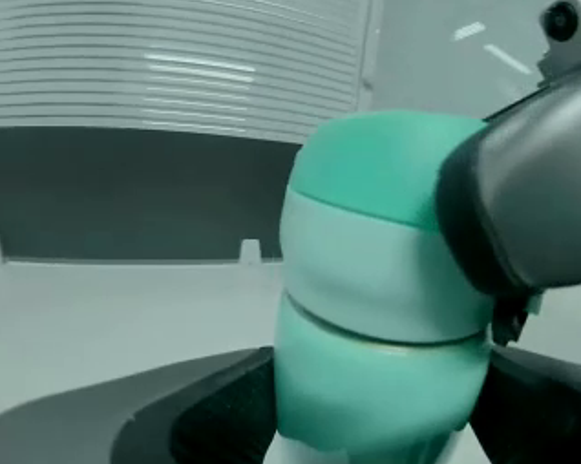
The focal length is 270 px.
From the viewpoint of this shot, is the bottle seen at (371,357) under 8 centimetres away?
Yes.

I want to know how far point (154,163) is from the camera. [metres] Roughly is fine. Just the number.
0.50

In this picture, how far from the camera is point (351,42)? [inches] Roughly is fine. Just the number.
21

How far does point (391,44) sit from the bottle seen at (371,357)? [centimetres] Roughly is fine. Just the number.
73

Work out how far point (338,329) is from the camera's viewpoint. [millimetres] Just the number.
61

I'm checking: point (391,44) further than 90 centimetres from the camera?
No.

